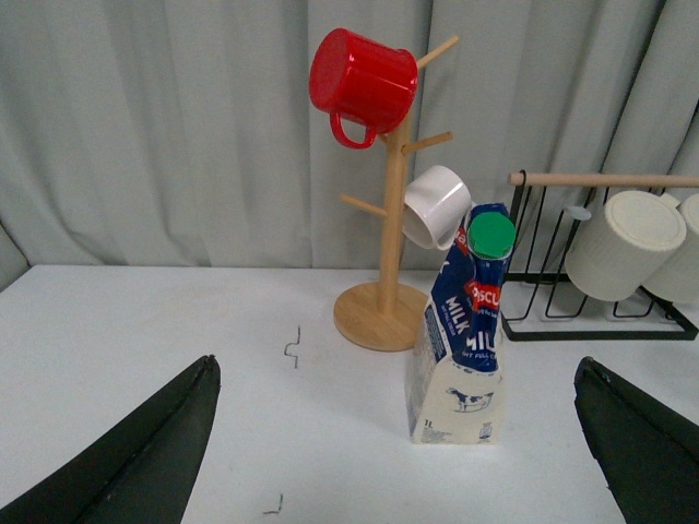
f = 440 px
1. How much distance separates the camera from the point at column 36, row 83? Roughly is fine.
46 cm
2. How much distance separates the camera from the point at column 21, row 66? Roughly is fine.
45 cm
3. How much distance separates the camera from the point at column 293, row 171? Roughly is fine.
53 cm
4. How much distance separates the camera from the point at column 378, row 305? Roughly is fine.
52 cm
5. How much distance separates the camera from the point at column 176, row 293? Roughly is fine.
57 cm
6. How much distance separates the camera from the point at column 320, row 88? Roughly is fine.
36 cm
